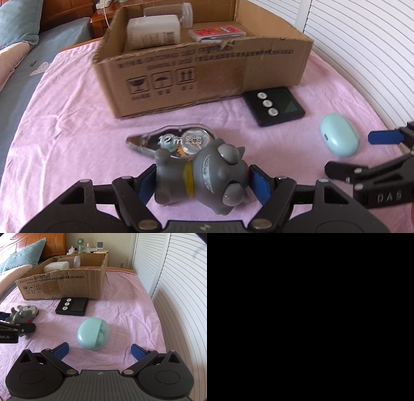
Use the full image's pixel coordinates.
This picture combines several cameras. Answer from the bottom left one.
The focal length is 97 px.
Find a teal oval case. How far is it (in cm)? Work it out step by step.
Position in the image: (93, 333)
Edge pixels: (77, 331), (109, 336)
Size in pixels = √((109 - 77)² + (336 - 331)²) = 32 px
Physical size ≈ 5.1 cm
Depth = focal length · physical size / size in pixels = 97 · 5.1 / 32 = 15.5 cm
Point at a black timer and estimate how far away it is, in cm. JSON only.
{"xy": [72, 308], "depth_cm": 19.9}
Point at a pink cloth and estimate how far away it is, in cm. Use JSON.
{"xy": [129, 310], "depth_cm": 20.9}
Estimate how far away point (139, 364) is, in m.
0.065
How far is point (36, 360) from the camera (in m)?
0.062
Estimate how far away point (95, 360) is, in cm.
13.8
